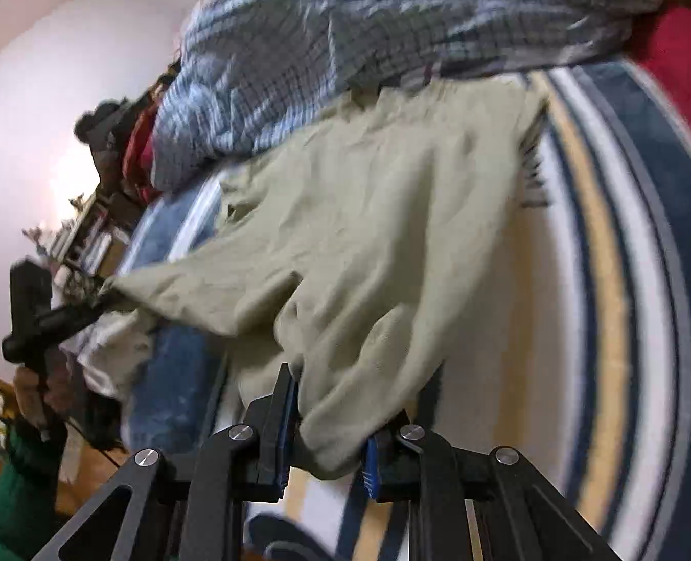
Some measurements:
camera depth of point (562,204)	22.7 cm
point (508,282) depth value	22.6 cm
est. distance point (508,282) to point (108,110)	234.6 cm
